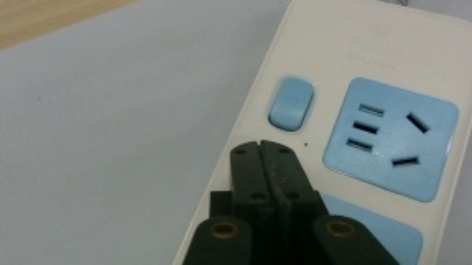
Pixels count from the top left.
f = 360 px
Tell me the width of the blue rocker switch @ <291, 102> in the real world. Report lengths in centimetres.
Around 1.1 centimetres
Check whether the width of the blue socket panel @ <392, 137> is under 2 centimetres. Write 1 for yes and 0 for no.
0
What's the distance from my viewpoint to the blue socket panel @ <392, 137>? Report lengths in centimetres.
Around 11.1 centimetres
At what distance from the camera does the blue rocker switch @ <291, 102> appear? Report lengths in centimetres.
Around 11.8 centimetres
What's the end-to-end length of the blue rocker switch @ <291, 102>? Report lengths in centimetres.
Around 1.8 centimetres
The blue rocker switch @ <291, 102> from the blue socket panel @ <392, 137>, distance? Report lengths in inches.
Around 1.3 inches
